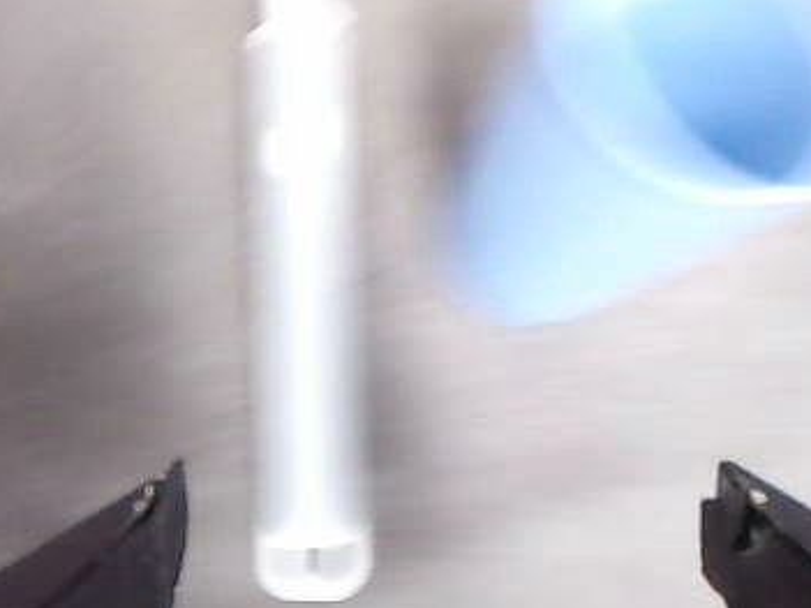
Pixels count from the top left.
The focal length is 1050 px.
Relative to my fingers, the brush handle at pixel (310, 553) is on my left.
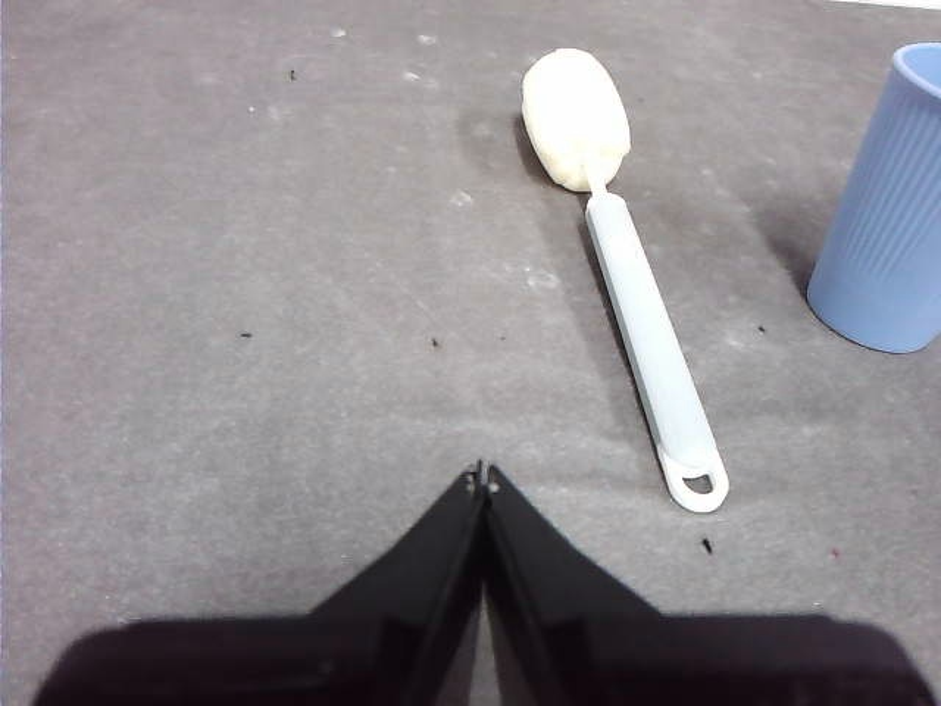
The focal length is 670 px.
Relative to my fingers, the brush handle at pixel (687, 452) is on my right.
